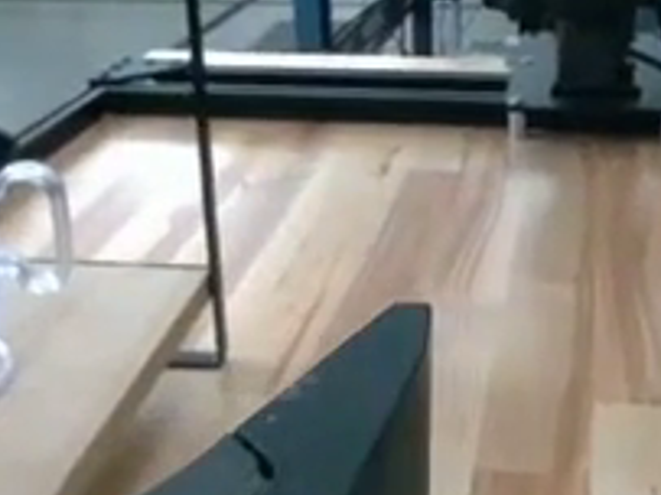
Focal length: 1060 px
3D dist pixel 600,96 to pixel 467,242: 22 cm.
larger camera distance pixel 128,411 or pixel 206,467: Pixel 128,411.
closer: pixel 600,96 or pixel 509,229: Pixel 509,229.
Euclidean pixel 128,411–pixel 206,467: 31 cm.
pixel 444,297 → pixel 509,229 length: 9 cm.
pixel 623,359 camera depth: 46 cm.
